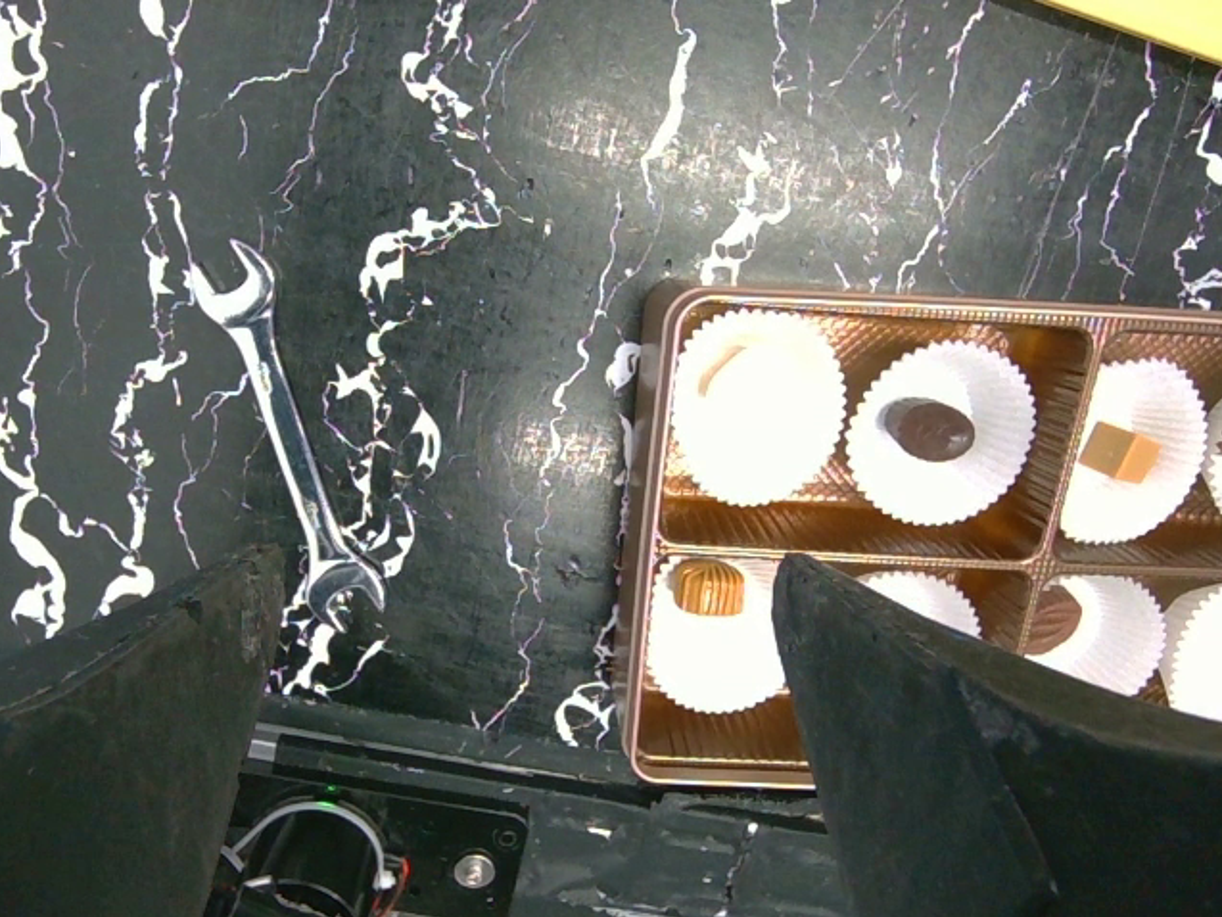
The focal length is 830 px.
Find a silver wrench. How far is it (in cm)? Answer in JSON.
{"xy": [238, 307], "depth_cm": 33.9}
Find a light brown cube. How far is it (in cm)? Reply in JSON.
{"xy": [1119, 455], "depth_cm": 34.3}
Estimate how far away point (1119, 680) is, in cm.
36.3
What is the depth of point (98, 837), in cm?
8.7
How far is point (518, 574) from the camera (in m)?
0.376
